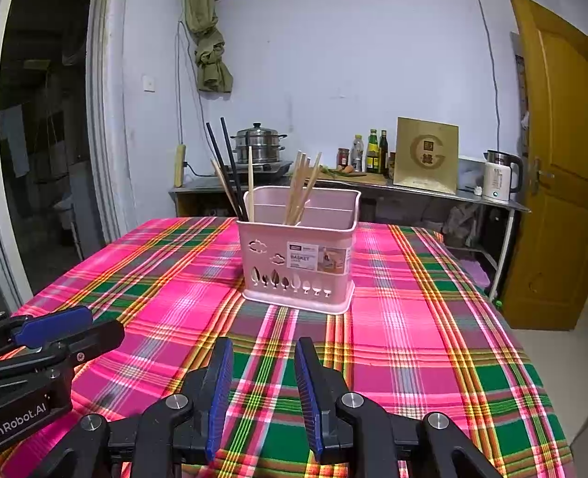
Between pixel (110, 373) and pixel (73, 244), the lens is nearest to pixel (110, 373).
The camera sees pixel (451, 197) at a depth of 111 cm.
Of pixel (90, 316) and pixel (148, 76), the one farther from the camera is pixel (148, 76).
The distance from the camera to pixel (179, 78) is 133 cm.
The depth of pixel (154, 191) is 130 cm.
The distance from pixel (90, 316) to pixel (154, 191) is 130 cm.
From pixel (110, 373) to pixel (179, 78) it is 158 cm.
